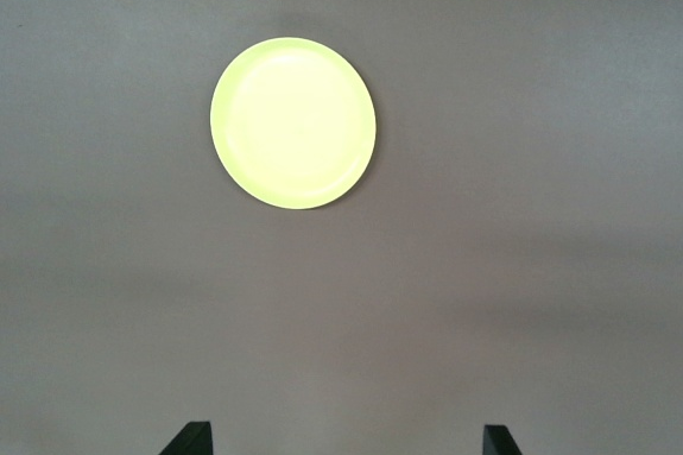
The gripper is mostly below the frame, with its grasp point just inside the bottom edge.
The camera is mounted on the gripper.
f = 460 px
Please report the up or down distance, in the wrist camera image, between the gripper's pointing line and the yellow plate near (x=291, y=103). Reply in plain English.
Should be 205 mm up.
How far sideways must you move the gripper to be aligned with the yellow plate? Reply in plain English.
90 mm to the left, roughly.
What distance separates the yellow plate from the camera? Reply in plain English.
Around 523 mm.
